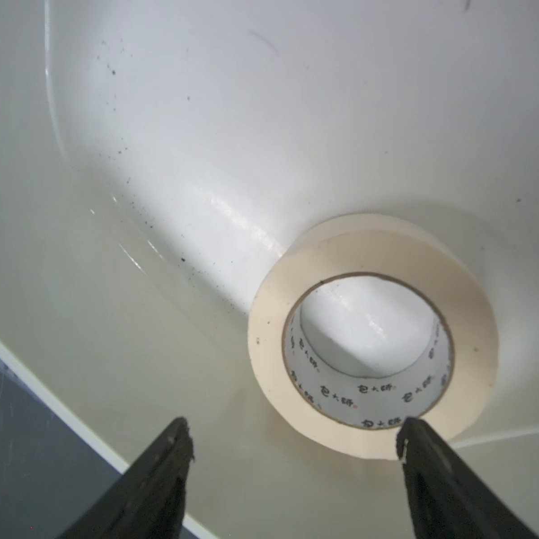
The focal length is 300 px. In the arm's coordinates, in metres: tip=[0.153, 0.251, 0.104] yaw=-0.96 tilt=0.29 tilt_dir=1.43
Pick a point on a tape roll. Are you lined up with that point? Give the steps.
Tape roll: pixel (268, 346)
Spot straight below the gripper: (333, 317)
Offset right in the picture ≈ -0.028 m
Offset up in the picture ≈ -0.002 m
Picture right, in the arm's axes = (cos(yaw), sin(yaw)) = (cos(-0.96), sin(-0.96)) = (0.574, -0.819)
Picture up, in the arm's axes = (-sin(yaw), cos(yaw)) = (0.819, 0.574)
Move = offset right × picture right + offset up × picture up = -0.028 × (0.574, -0.819) + (-0.002) × (0.819, 0.574) = (-0.018, 0.022) m
Target = tip + move = (0.153, 0.251) + (-0.018, 0.022) = (0.135, 0.273) m
Distance to move = √((-0.018)² + 0.022²) = 0.028 m
Lined up (within 0.02 m)? 0.028 ≥ 0.02, so no
